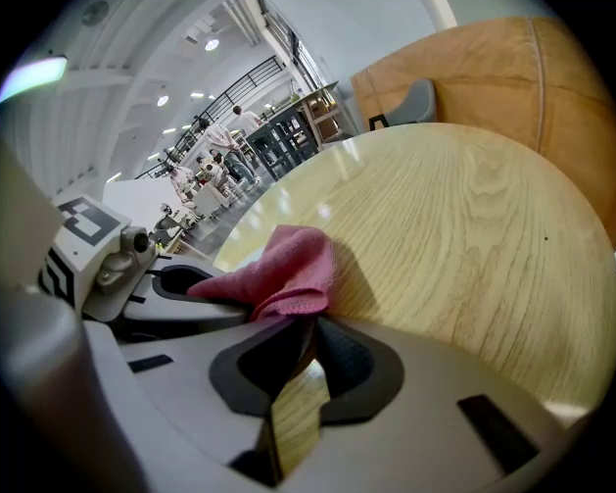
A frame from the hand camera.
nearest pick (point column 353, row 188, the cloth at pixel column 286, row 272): the cloth at pixel column 286, row 272
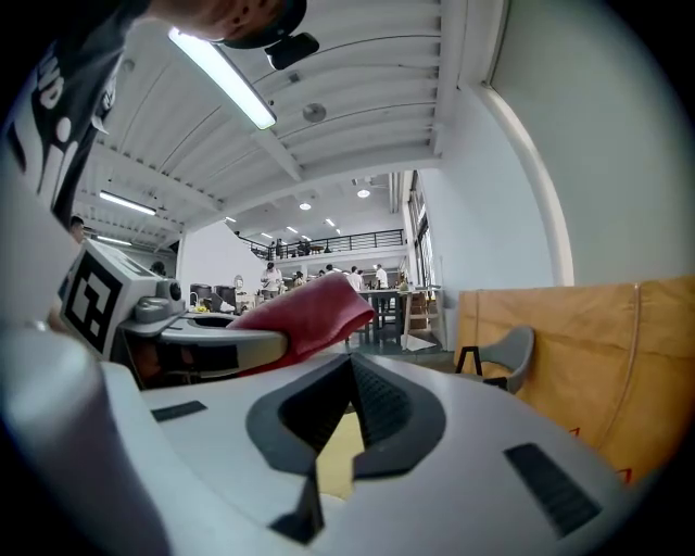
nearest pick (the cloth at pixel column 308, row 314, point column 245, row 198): the cloth at pixel column 308, row 314
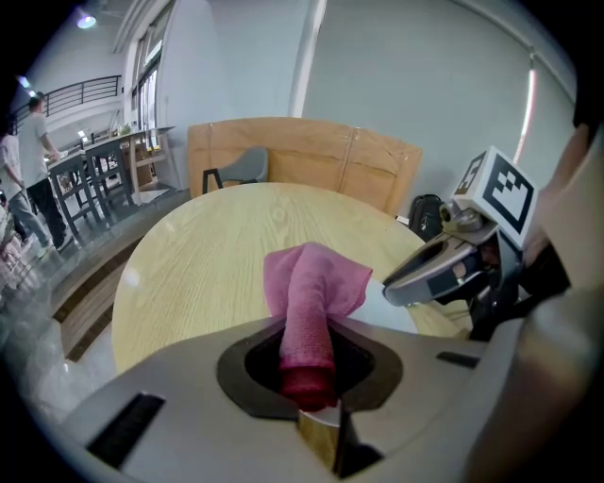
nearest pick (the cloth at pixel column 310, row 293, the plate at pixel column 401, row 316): the cloth
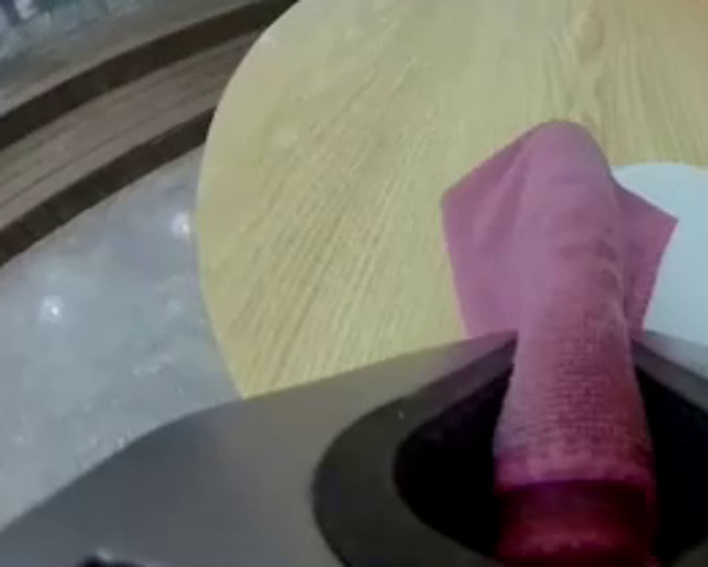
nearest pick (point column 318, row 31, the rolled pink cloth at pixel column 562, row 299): the rolled pink cloth at pixel column 562, row 299
